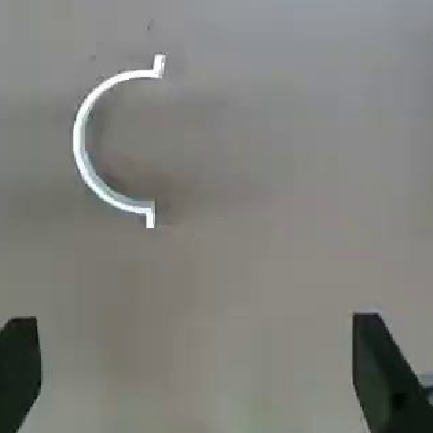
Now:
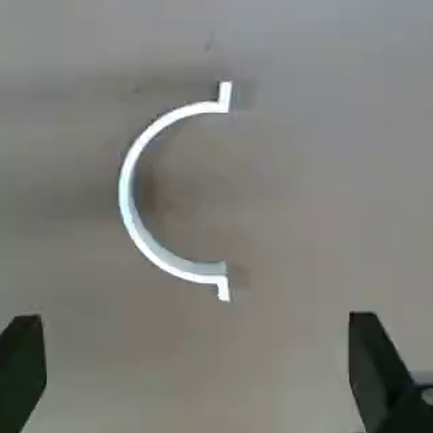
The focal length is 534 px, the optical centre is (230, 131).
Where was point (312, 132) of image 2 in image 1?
[224, 99]
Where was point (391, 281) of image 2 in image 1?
[283, 222]
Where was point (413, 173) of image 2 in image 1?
[301, 136]
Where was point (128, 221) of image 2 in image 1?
[79, 161]
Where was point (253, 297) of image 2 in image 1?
[174, 228]
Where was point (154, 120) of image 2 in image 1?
[104, 82]
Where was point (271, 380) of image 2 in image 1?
[186, 298]
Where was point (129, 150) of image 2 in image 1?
[83, 104]
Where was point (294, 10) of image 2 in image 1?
[213, 4]
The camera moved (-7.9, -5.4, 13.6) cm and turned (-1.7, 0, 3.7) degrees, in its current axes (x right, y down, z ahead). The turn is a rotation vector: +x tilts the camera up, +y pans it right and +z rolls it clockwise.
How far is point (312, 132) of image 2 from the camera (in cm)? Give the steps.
Match in image 1: (224, 99)
Lens distortion: small
Without the rotation = (224, 99) rotated by (1.7, 0, -3.7) degrees = (221, 84)
Disparity in x = 221 − 312 = -91 px
Pixels from centre = 221 − 230 = -9 px
Depth = (focal length × move right − pixels from centre × move ahead) ÷ disparity = (534 × (-7.9) − (-9) × 13.6) ÷ (-91) = (-4218.6 − (-122.4)) ÷ (-91) = -4096.2 ÷ (-91) = 45.0 cm
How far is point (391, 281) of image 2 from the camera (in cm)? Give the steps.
Match in image 1: (283, 222)
Lens distortion: small
Without the rotation = (283, 222) rotated by (1.7, 0, -3.7) degrees = (288, 202)
Disparity in x = 288 − 391 = -103 px
Pixels from centre = 288 − 230 = 58 px
Depth = (focal length × move right − pixels from centre × move ahead) ÷ disparity = (534 × (-7.9) − 58 × 13.6) ÷ (-103) = (-4218.6 − 788.8) ÷ (-103) = -5007.4 ÷ (-103) = 48.6 cm
